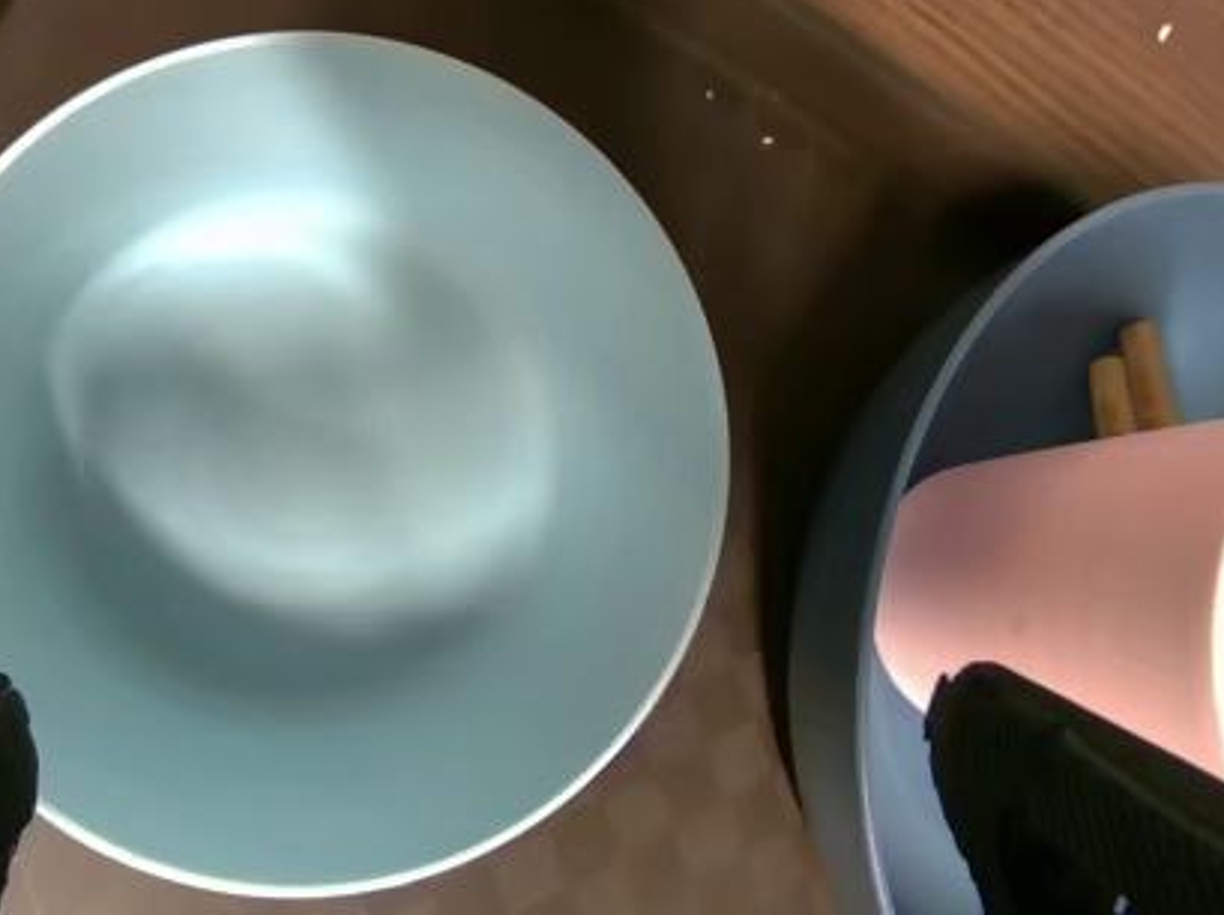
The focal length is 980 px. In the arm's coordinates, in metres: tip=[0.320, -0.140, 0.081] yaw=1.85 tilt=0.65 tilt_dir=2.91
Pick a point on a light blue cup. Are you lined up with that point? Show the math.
Light blue cup: at (297, 441)
Where the gripper would land if lowered vertically: (305, 608)
Gap right in the image ≈ -0.003 m
Gap up in the image ≈ 0.030 m
Image right, in the arm's axes = (cos(yaw), sin(yaw)) = (cos(1.85), sin(1.85)) = (-0.276, 0.961)
Image up, in the arm's axes = (-sin(yaw), cos(yaw)) = (-0.961, -0.276)
Move = gap right · image right + gap up · image up = -0.003 · (-0.276, 0.961) + 0.030 · (-0.961, -0.276) = (-0.028, -0.011) m
New position = tip + move = (0.320, -0.140) + (-0.028, -0.011) = (0.292, -0.151) m
Distance to move = √((-0.028)² + (-0.011)²) = 0.030 m
Lined up (within 0.02 m)? 0.030 ≥ 0.02, so no
